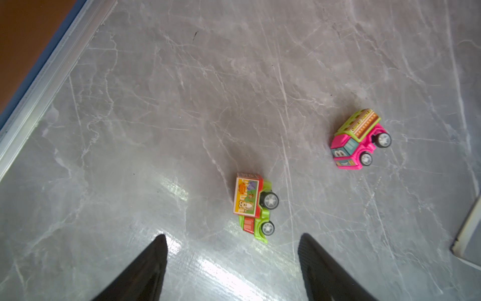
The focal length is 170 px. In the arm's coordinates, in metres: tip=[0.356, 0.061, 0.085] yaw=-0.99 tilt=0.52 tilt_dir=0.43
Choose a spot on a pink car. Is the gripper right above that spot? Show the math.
Pink car: at (356, 140)
Going straight down, the gripper lands at: (226, 207)
Offset right in the picture: about 0.114 m
Offset up in the picture: about 0.059 m
Picture right, in the arm's axes = (cos(yaw), sin(yaw)) = (cos(-0.99), sin(-0.99)) = (0.549, -0.836)
Picture up, in the arm's axes = (-sin(yaw), cos(yaw)) = (0.836, 0.549)
Move = offset right * picture right + offset up * picture up = 0.114 * (0.549, -0.836) + 0.059 * (0.836, 0.549) = (0.112, -0.063) m
Target = tip + move = (0.356, 0.061) + (0.112, -0.063) = (0.468, -0.002) m
Length of the move = sqrt(0.112^2 + (-0.063)^2) = 0.129 m
Lined up (within 0.02 m)? 0.129 >= 0.02, so no
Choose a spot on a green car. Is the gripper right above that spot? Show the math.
Green car: at (253, 206)
Going straight down, the gripper lands at: (226, 207)
Offset right in the picture: about 0.021 m
Offset up in the picture: about 0.008 m
Picture right, in the arm's axes = (cos(yaw), sin(yaw)) = (cos(-0.99), sin(-0.99)) = (0.549, -0.836)
Picture up, in the arm's axes = (-sin(yaw), cos(yaw)) = (0.836, 0.549)
Move = offset right * picture right + offset up * picture up = 0.021 * (0.549, -0.836) + 0.008 * (0.836, 0.549) = (0.018, -0.013) m
Target = tip + move = (0.356, 0.061) + (0.018, -0.013) = (0.374, 0.048) m
Length of the move = sqrt(0.018^2 + (-0.013)^2) = 0.022 m
Lined up (within 0.02 m)? 0.022 >= 0.02, so no
